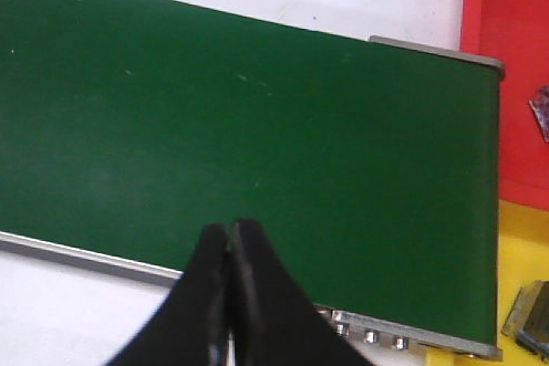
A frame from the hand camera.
lateral move to align with the yellow tray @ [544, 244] (centimeters; use signs: + is right) ... 18.8
